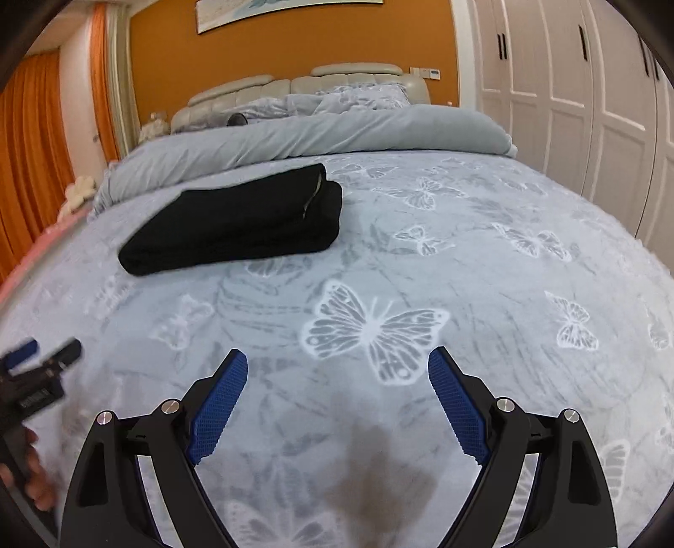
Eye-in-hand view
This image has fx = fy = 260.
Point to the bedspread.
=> <464, 253>
